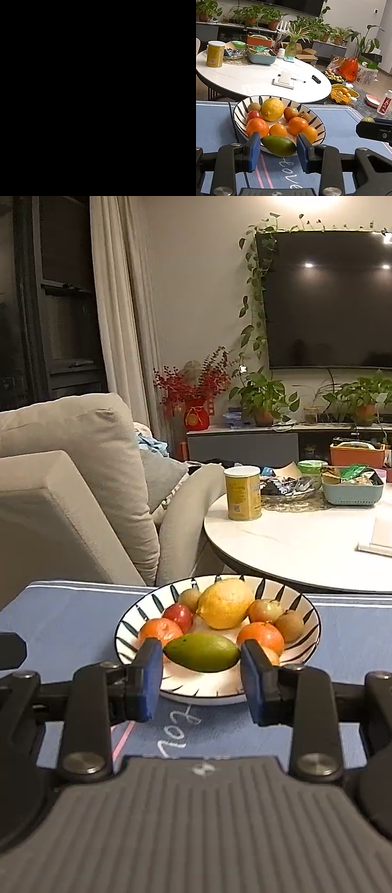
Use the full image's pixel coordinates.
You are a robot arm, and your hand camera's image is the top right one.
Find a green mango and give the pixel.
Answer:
[279, 145]

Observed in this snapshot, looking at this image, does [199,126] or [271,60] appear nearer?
[199,126]

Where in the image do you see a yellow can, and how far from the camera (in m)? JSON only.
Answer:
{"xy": [215, 54], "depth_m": 0.817}

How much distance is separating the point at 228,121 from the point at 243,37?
2136 mm

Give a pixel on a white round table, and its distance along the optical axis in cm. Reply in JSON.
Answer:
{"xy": [252, 79], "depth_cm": 84.5}

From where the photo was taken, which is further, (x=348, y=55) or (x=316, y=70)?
(x=348, y=55)

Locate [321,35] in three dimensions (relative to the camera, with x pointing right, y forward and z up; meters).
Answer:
(0.445, 2.766, 0.971)

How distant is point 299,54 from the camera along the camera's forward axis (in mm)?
2353

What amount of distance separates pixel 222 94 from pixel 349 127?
1.669 feet

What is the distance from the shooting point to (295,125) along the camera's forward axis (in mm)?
359

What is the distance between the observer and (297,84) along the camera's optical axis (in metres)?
0.926

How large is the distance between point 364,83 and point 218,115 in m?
2.919

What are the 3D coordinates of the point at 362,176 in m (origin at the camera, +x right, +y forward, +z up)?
(0.032, 0.077, -0.036)

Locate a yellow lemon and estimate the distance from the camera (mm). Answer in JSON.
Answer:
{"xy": [272, 109], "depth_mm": 365}

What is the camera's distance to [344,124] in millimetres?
474

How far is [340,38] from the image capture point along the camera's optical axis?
2954mm

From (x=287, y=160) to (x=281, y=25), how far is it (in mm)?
2523

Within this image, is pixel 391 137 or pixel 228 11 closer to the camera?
pixel 391 137

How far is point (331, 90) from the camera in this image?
0.998 meters

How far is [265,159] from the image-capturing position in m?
0.295

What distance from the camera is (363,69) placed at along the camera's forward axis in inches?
108.03

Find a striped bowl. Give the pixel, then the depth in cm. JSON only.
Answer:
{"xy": [317, 120], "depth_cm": 39.5}
